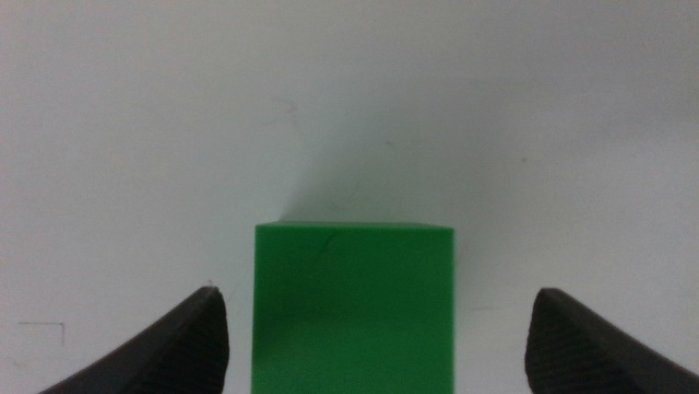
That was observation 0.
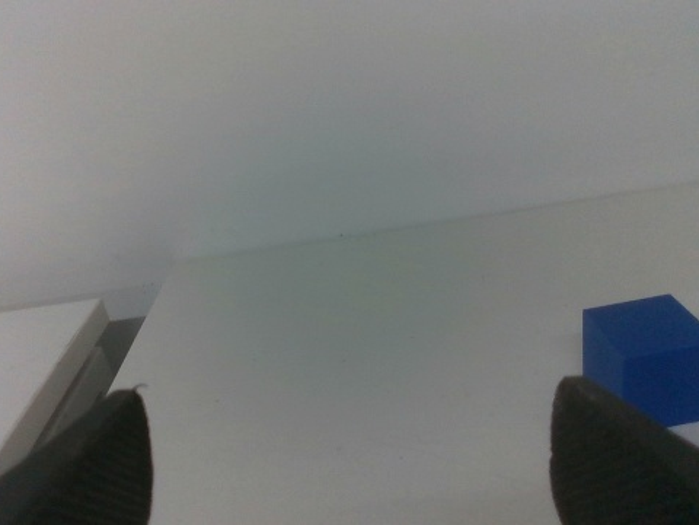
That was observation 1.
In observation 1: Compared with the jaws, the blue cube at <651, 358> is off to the right.
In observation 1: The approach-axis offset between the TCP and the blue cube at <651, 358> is 190 mm.
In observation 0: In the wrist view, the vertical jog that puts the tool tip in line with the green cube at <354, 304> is 10 mm up.
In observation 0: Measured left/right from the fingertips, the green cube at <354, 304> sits 5 mm to the left.
